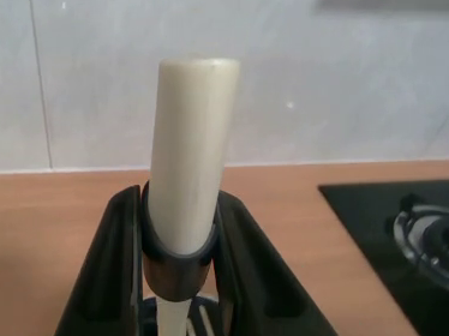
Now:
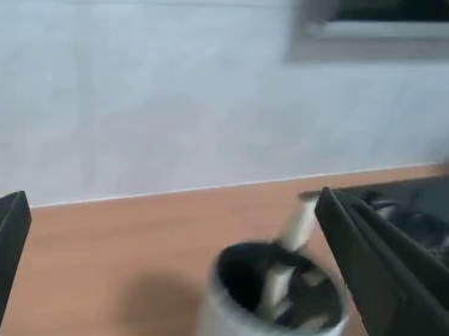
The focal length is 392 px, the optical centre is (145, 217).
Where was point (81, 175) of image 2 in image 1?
[32, 142]
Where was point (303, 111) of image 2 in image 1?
[332, 78]
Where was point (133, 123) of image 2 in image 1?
[94, 80]
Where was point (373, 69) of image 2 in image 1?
[446, 24]
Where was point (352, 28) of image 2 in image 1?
out of view
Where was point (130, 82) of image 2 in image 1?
[85, 26]
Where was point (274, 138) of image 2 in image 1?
[288, 112]
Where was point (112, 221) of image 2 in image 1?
[57, 204]
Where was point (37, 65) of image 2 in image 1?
out of view
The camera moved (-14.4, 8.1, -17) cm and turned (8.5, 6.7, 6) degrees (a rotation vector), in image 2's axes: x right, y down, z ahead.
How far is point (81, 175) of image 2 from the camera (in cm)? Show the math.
In image 1: (32, 142)
Lens distortion: small
Without the rotation = (32, 142) rotated by (-8.5, -6.7, -6) degrees = (-22, 214)
Parallax in x = -22 - 81 = -103 px
Pixels from centre = -22 - 145 = -167 px
Depth = (focal length * move right - pixels from centre * move ahead) / parallax = (392 * (-14.4) - (-167) * (-17)) / (-103) = (-5644.8 - 2839) / (-103) = -8483.8 / (-103) = 82.4 cm
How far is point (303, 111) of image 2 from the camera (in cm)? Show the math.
In image 1: (332, 78)
Lens distortion: small
Without the rotation = (332, 78) rotated by (-8.5, -6.7, -6) degrees = (261, 130)
Parallax in x = 261 - 303 = -42 px
Pixels from centre = 261 - 145 = 116 px
Depth = (focal length * move right - pixels from centre * move ahead) / parallax = (392 * (-14.4) - 116 * (-17)) / (-42) = (-5644.8 - (-1972)) / (-42) = -3672.8 / (-42) = 87.4 cm
